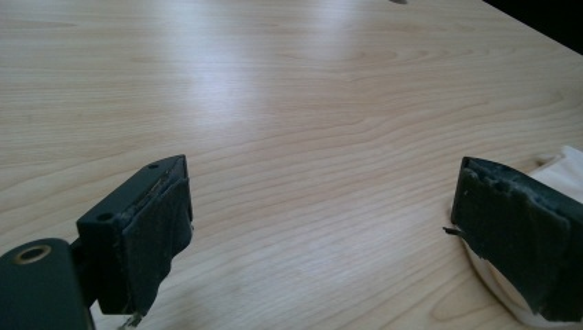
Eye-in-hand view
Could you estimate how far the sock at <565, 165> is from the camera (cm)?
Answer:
20.8 cm
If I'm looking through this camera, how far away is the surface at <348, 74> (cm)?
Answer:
26.9 cm
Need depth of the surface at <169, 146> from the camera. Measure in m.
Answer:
0.170 m
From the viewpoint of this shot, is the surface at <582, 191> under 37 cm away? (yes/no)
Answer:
yes
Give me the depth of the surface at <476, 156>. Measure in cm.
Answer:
22.7 cm
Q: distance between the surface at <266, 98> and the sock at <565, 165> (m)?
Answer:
0.217 m
